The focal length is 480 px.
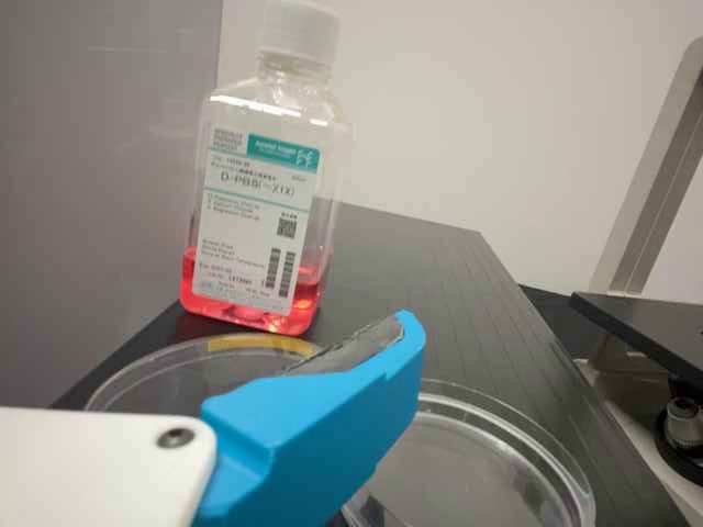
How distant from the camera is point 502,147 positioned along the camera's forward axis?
1.007m

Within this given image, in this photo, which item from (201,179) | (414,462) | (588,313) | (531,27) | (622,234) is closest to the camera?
(414,462)

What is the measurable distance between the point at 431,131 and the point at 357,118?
16.3 centimetres

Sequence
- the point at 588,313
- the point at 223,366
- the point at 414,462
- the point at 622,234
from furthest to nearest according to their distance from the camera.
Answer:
the point at 622,234 → the point at 588,313 → the point at 223,366 → the point at 414,462

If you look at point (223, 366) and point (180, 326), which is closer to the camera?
point (223, 366)

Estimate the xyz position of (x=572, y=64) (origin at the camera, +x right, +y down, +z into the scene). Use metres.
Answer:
(0.430, -0.387, 0.943)

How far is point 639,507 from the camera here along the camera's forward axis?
191 mm

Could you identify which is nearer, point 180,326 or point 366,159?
point 180,326

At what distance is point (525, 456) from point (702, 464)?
201 mm

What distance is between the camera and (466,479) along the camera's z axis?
18.5cm

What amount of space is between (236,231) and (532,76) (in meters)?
0.901

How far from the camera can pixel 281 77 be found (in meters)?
0.246

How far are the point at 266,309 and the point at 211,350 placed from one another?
46 mm

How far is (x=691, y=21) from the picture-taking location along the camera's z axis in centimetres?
88.2

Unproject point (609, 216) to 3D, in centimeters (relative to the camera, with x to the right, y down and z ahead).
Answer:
(53.2, -9.5, 100.0)

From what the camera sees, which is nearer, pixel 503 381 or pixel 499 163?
pixel 503 381

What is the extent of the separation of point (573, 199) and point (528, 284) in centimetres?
20.7

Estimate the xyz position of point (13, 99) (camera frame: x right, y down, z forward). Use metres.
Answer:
(-0.307, -0.148, 0.438)

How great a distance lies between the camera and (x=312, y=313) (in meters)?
0.273

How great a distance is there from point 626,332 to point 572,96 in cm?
77.2

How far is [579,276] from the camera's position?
3.438 ft

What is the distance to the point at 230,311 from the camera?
0.867ft

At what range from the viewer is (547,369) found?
294mm
